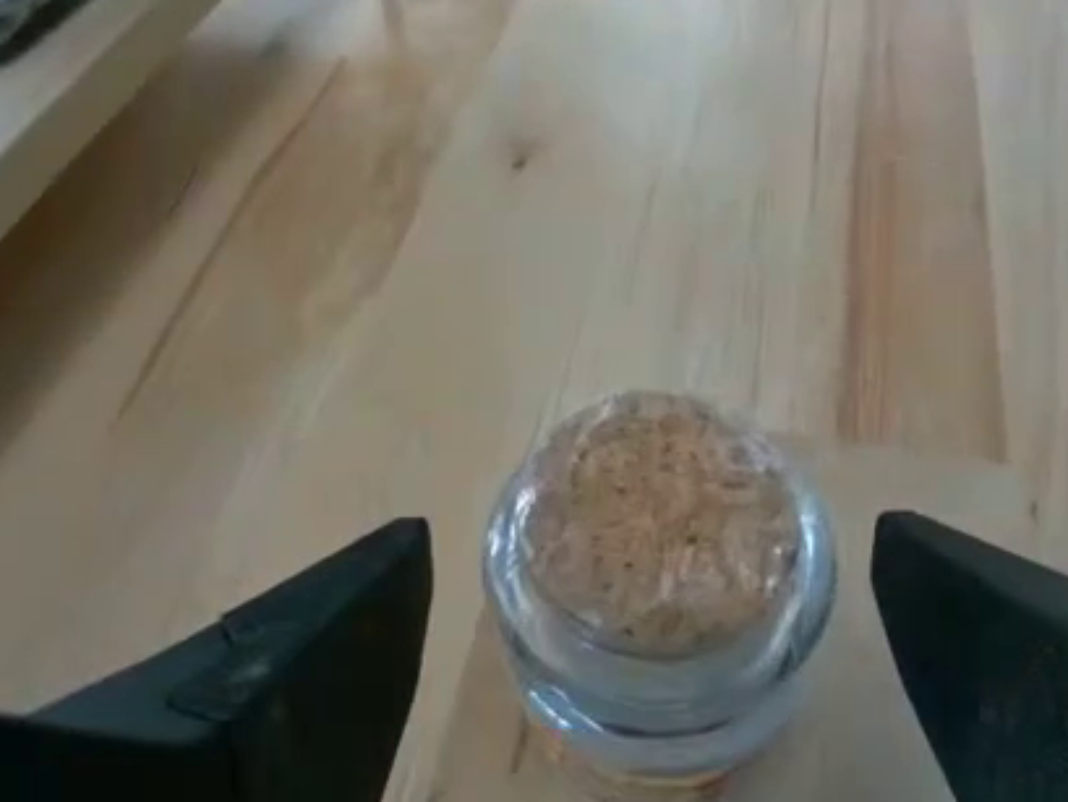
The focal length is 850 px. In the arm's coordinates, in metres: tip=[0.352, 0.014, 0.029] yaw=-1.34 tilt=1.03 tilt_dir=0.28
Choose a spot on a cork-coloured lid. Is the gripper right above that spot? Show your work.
Cork-coloured lid: pixel (656, 529)
Going straight down, the gripper lands at: (645, 555)
Error right in the picture ≈ 0.001 m
Error up in the picture ≈ -0.010 m (as if seen from straight overhead; perspective puts the point's pixel above the landing spot)
Picture right, in the arm's axes = (cos(yaw), sin(yaw)) = (cos(-1.34), sin(-1.34)) = (0.229, -0.973)
Picture up, in the arm's axes = (-sin(yaw), cos(yaw)) = (0.973, 0.229)
Move = error right × picture right + error up × picture up = 0.001 × (0.229, -0.973) + (-0.010) × (0.973, 0.229) = (-0.010, -0.003) m
New position = tip + move = (0.352, 0.014) + (-0.010, -0.003) = (0.342, 0.011) m
Distance to move = √((-0.010)² + (-0.003)²) = 0.010 m
Lined up (within 0.02 m)? 0.010 < 0.02, so yes
